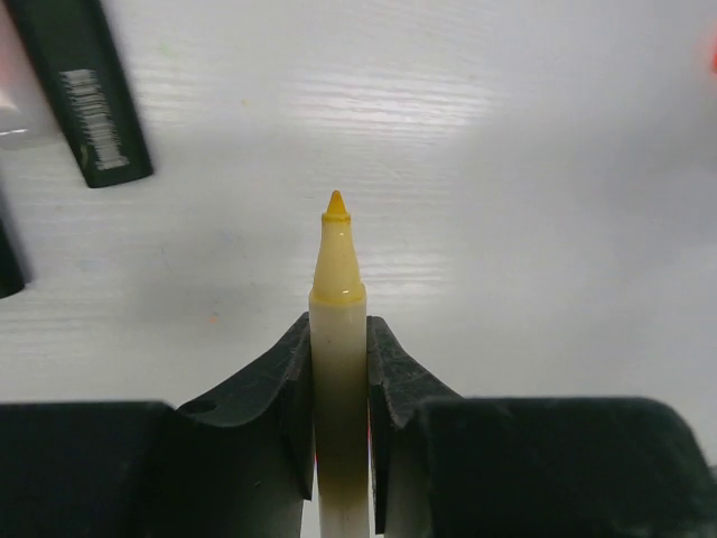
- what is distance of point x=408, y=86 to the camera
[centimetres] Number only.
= 19.1
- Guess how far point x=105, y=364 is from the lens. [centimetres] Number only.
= 18.2
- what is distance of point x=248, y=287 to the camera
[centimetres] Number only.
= 19.3
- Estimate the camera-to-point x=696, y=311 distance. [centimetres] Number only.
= 29.7
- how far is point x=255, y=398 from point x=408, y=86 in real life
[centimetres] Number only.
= 15.8
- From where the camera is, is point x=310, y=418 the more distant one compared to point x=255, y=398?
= Yep.
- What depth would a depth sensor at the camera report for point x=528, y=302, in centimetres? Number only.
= 24.6
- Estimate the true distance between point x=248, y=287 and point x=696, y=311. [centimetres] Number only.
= 29.8
